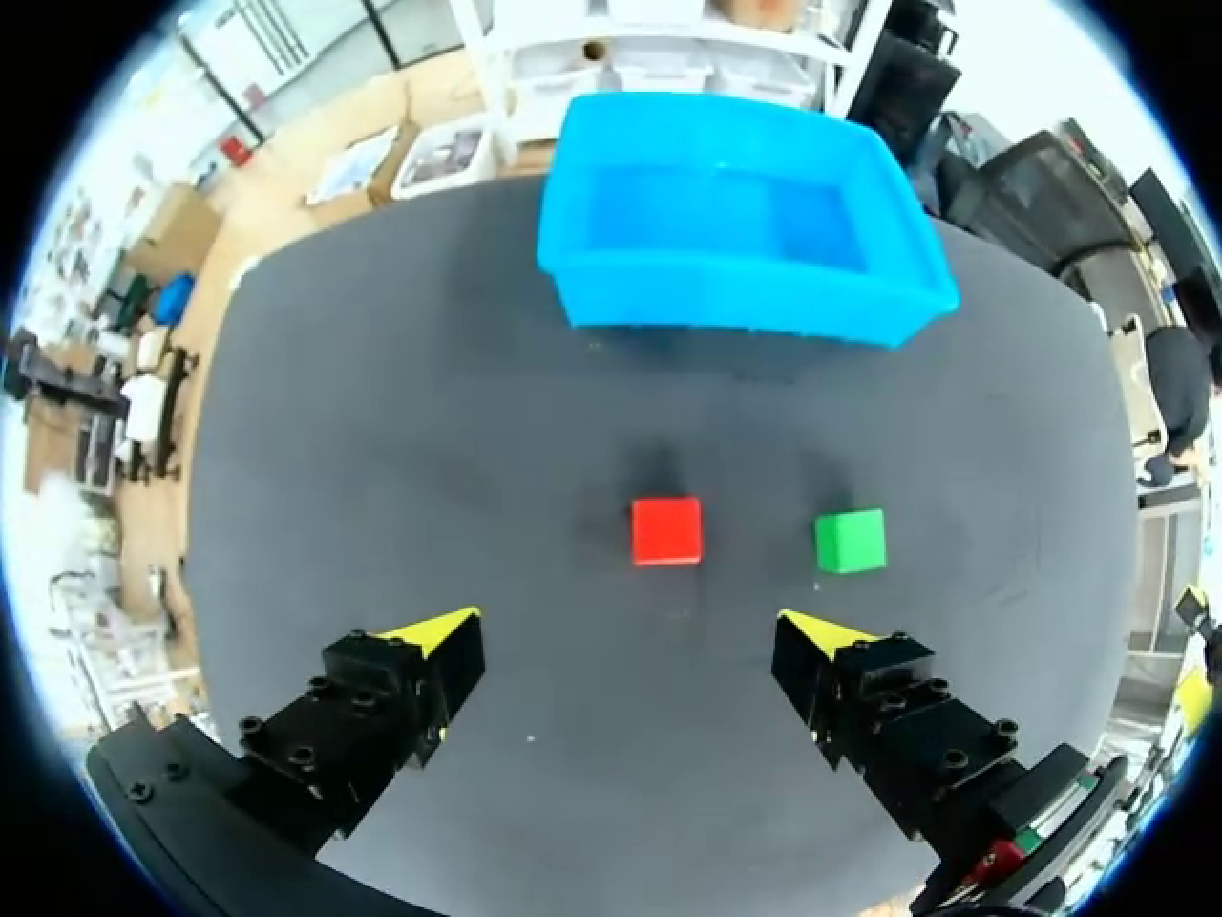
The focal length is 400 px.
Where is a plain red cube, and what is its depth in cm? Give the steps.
Position in the image: (669, 539)
Endpoints: (632, 531), (701, 531)
Apparent span = 701 - 632 = 69 px
Physical span ≈ 3.2 cm
Distance = focal length · physical span / apparent span = 400 · 3.2 / 69 = 18.6 cm
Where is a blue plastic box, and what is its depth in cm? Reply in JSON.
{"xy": [701, 211], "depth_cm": 24.0}
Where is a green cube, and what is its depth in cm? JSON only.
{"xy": [850, 539], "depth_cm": 18.0}
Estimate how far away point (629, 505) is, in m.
0.213
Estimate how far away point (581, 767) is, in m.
0.190
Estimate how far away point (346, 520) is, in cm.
20.9
